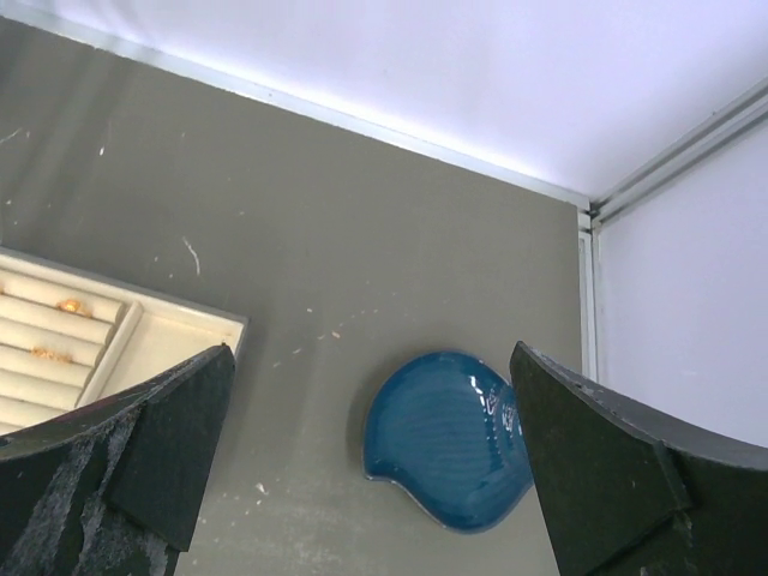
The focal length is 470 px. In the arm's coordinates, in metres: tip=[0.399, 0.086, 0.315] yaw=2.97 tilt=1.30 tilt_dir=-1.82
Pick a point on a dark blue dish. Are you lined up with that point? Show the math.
Dark blue dish: pixel (444, 438)
Going straight down, the gripper lands at: (274, 447)
Error right in the image ≈ 0.157 m
Error up in the image ≈ 0.012 m
Image right, in the arm's axes = (cos(yaw), sin(yaw)) = (cos(2.97), sin(2.97)) = (-0.985, 0.171)
Image up, in the arm's axes = (-sin(yaw), cos(yaw)) = (-0.171, -0.985)
Move = error right × image right + error up × image up = 0.157 × (-0.985, 0.171) + 0.012 × (-0.171, -0.985) = (-0.157, 0.015) m
New position = tip + move = (0.399, 0.086) + (-0.157, 0.015) = (0.242, 0.101) m
Length of the move = √((-0.157)² + 0.015²) = 0.158 m
Lined up (within 0.02 m)? 0.158 ≥ 0.02, so no
